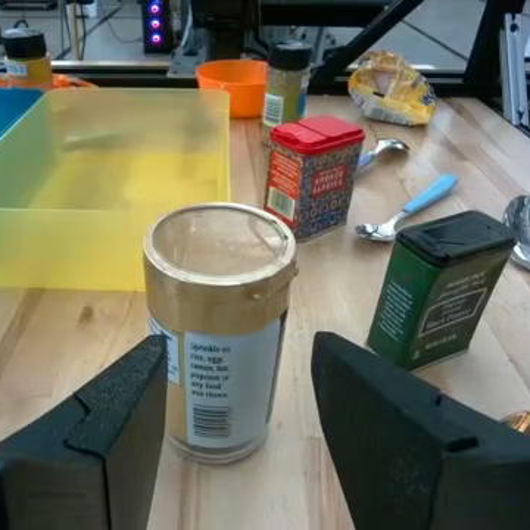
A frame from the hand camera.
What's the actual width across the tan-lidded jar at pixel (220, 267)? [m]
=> It measures about 0.049 m.
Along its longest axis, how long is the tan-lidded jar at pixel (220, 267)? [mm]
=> About 122 mm.
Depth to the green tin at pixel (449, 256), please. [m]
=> About 0.225 m.
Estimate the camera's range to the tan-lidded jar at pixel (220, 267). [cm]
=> Roughly 17.2 cm from the viewpoint.
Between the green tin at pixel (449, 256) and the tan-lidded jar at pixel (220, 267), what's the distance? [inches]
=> Approximately 4.9 in.
